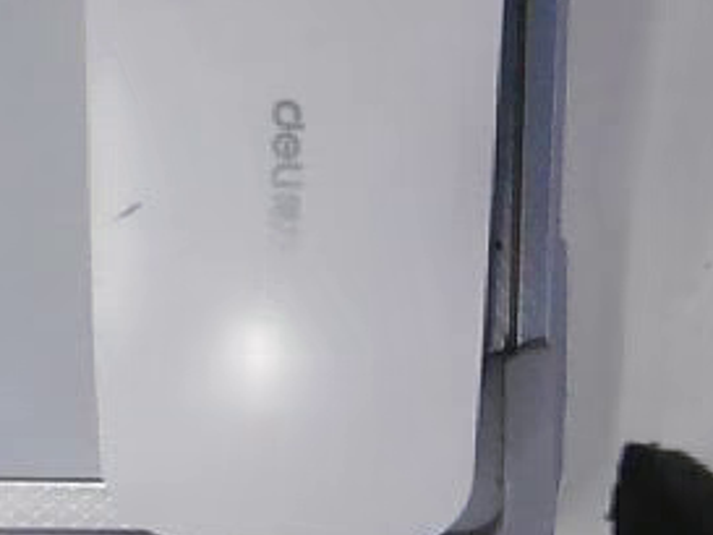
Query: Please tell me the depth of the spot at pixel (385,212) as seen from the camera.
Result: 195 millimeters.
Query: Could you estimate how far the spot at pixel (539,408) is from the camera?
Result: 229 millimeters.
Query: The spot at pixel (58,332): how much farther than the spot at pixel (309,280)?
Result: 36 millimeters.
Query: Could you estimate how far the spot at pixel (437,155) is from the camera?
Result: 192 millimeters.
Query: Does the spot at pixel (69,69) sit beyond the 100 millimeters mark from the camera? Reply YES or NO.
Result: YES.
Query: Looking at this photo, what's the depth of the spot at pixel (181,476)?
Result: 211 millimeters.
